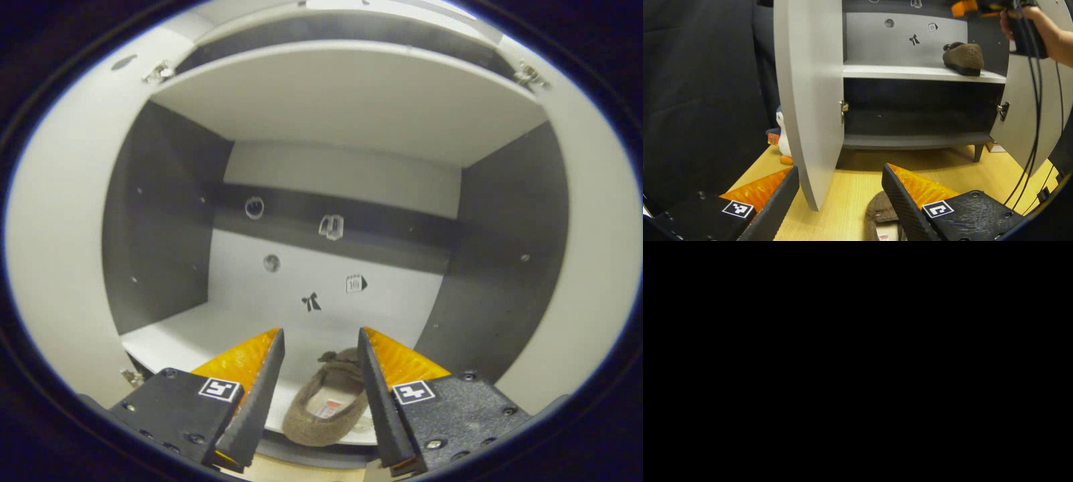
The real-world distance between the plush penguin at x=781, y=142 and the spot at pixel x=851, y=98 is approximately 30.2 centimeters.
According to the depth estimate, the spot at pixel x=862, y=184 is 42.3 centimeters from the camera.
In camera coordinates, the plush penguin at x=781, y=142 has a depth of 48.6 centimeters.
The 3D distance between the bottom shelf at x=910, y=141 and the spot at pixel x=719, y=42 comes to 85.1 centimeters.
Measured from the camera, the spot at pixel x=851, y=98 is 62.0 centimeters away.
